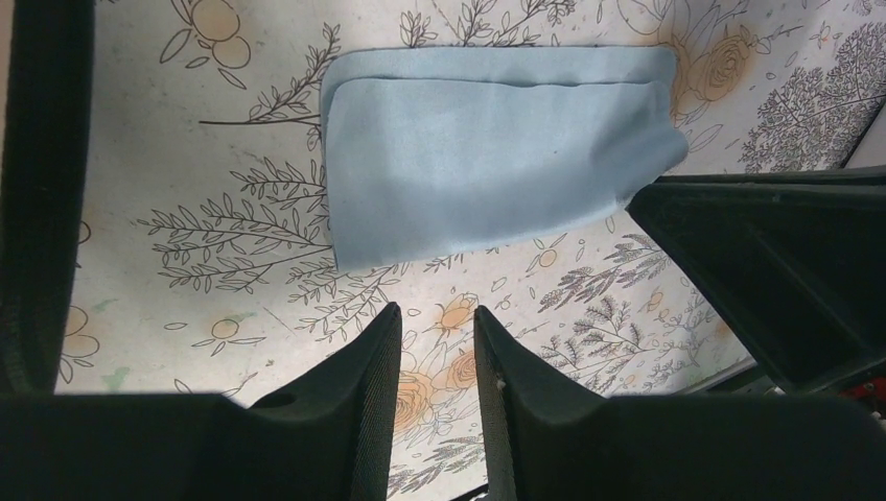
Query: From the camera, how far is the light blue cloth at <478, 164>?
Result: About 6.3 in.
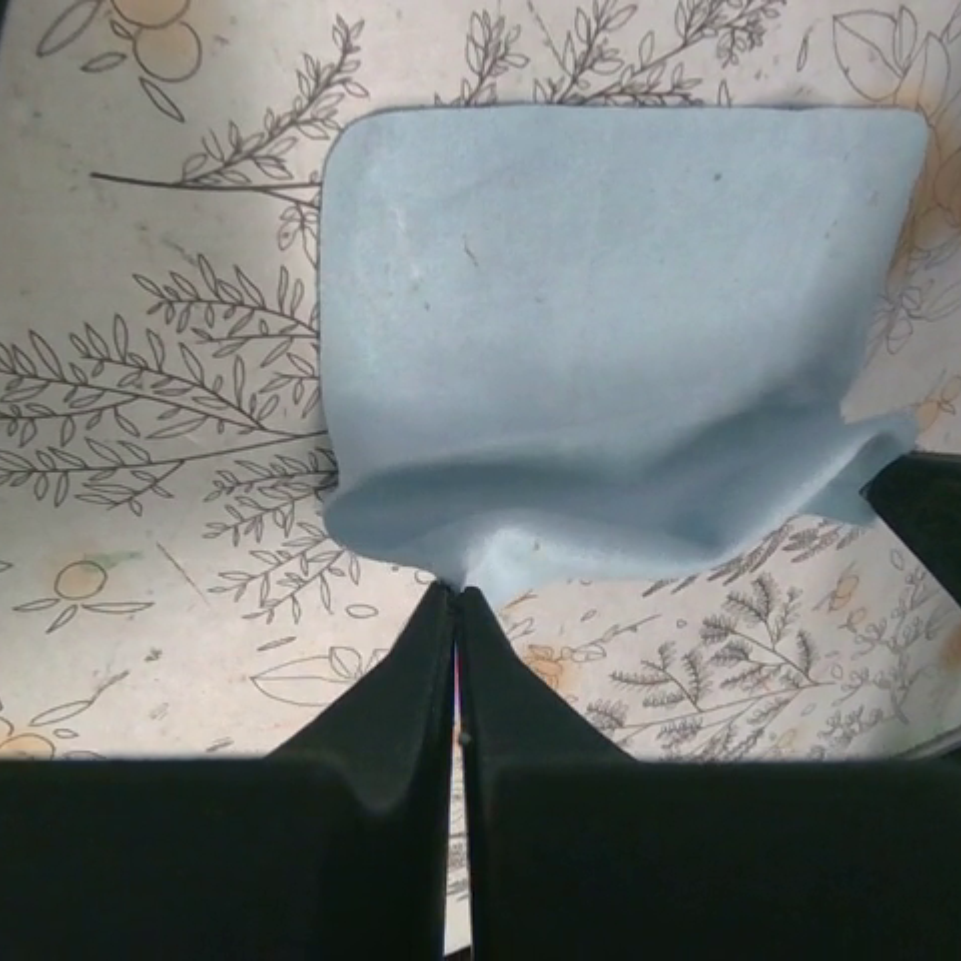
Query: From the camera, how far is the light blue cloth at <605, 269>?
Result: About 6.5 in.
